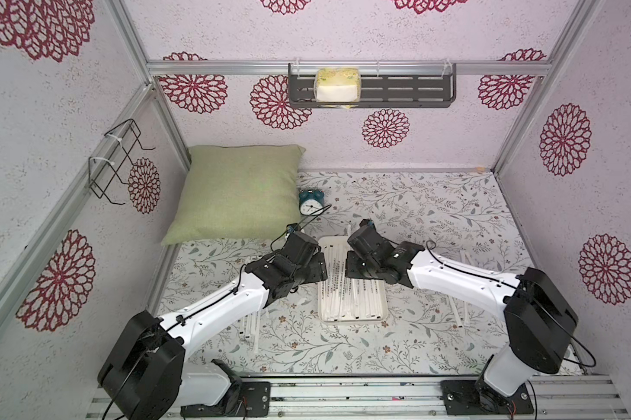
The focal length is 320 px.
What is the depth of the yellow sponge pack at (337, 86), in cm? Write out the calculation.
Edges: (337, 67), (337, 105)
Real size ≈ 10.9 cm
Apparent size = 105 − 67 = 38 px
Depth = focal length × real size / apparent size = 320 × 10.9 / 38 = 91.8 cm
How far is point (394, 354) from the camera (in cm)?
82.2
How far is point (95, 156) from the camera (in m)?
0.76
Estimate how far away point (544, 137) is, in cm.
102.7
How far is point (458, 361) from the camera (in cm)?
81.1
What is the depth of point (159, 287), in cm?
95.6
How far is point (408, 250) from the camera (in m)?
0.63
